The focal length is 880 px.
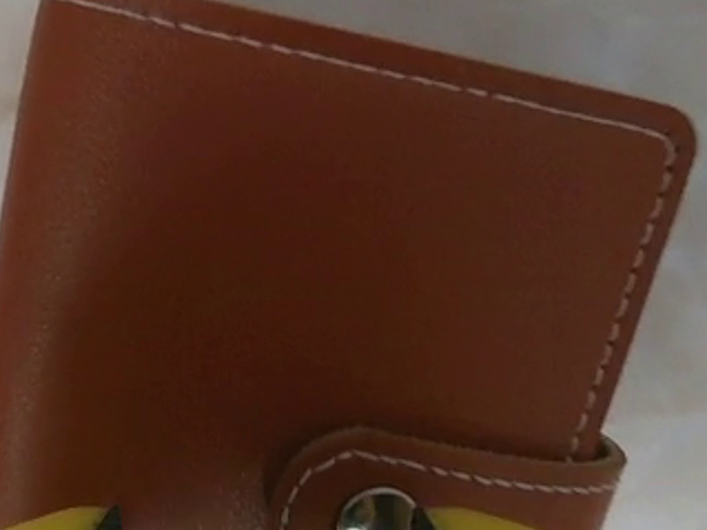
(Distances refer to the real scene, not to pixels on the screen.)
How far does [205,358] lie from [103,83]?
0.103ft

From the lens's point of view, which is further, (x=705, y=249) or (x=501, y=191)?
(x=705, y=249)

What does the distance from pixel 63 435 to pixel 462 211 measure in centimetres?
5.0

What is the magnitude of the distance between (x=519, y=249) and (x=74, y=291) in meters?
0.05

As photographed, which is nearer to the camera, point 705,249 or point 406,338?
point 406,338

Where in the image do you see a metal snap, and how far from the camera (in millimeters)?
(375, 522), 100 millimeters

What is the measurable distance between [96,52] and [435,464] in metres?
0.06

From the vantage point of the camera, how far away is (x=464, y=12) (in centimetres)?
10.9

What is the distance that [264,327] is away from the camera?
3.72 inches

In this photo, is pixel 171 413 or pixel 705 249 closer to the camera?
pixel 171 413

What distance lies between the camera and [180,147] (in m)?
0.09

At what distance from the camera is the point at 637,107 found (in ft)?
0.31

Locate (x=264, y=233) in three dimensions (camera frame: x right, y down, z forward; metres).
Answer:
(-0.009, -0.003, 0.092)

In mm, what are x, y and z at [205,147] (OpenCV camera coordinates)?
(-15, -12, 89)

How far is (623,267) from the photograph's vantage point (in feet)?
0.33

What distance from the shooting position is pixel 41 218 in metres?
0.09

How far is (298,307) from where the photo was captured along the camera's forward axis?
3.72 inches

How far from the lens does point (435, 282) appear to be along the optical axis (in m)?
0.10

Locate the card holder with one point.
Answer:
(309, 280)
